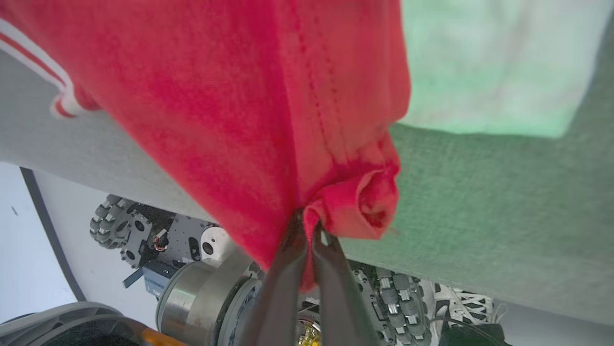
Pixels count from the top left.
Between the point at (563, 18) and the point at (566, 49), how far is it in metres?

They're about 0.008 m apart.

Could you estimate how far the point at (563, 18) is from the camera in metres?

0.053 m from the camera.

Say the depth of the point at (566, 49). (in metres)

Depth: 0.056 m.

